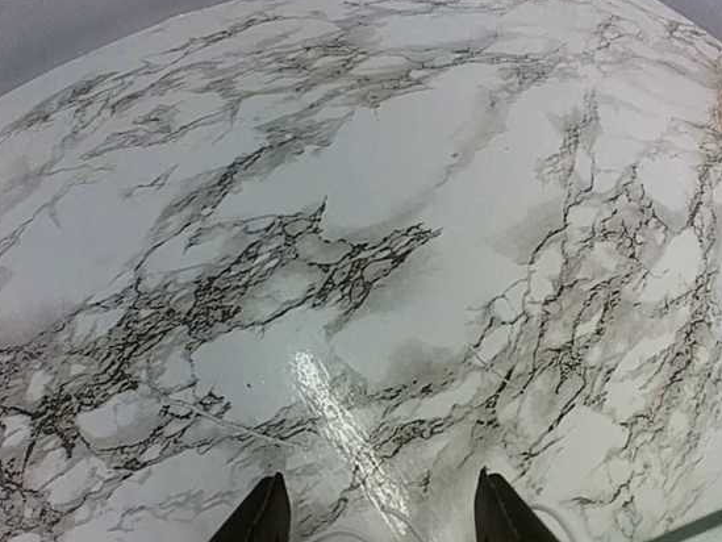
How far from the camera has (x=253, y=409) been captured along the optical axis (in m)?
0.16

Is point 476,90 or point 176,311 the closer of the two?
point 176,311

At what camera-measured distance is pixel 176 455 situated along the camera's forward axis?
150 mm

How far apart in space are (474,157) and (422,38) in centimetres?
13.8

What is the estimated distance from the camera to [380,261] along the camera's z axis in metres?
0.20

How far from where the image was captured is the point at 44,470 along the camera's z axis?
5.54 inches

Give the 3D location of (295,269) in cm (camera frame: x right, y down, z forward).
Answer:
(-2.9, -0.1, 19.5)

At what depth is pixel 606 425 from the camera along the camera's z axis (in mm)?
157

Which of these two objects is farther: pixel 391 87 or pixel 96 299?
pixel 391 87

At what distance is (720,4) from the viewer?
1.320 feet

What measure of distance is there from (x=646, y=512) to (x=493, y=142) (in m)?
0.21

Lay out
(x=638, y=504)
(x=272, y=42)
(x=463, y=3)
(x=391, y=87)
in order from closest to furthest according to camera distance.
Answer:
(x=638, y=504) → (x=391, y=87) → (x=272, y=42) → (x=463, y=3)

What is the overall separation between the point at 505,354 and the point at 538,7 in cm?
37.4

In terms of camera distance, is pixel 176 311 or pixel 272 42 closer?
pixel 176 311

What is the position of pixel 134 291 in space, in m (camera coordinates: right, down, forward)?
(-0.105, 0.010, 0.187)

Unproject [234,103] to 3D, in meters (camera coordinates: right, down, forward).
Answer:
(-0.081, -0.106, 0.260)

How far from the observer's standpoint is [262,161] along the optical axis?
0.762ft

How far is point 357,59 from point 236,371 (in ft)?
0.75

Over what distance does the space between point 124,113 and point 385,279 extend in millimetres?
214

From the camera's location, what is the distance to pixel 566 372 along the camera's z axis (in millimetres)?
170

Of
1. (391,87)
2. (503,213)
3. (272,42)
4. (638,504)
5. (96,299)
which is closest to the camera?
(638,504)

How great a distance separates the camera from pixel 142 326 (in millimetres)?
178

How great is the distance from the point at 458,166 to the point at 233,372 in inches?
6.12
